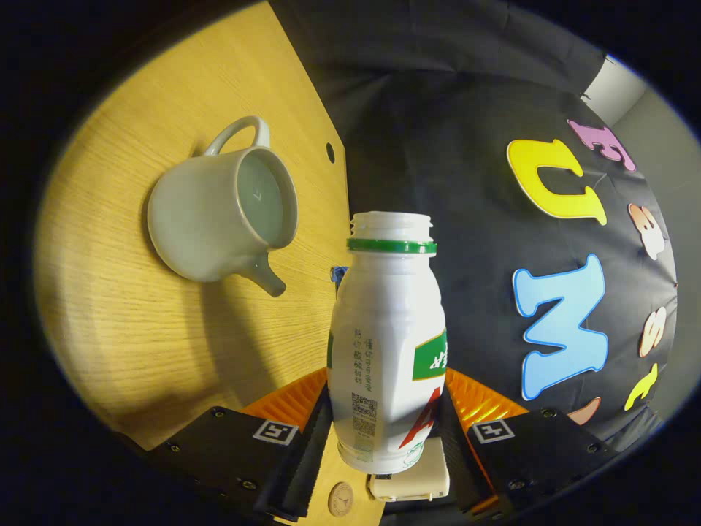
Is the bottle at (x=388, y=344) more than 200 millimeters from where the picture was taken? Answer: no
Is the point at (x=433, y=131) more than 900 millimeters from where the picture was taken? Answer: no
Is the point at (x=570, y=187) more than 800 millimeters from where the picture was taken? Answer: no
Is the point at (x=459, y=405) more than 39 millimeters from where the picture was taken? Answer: yes
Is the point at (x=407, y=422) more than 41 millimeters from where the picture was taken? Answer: yes
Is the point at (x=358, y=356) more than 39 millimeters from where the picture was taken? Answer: yes
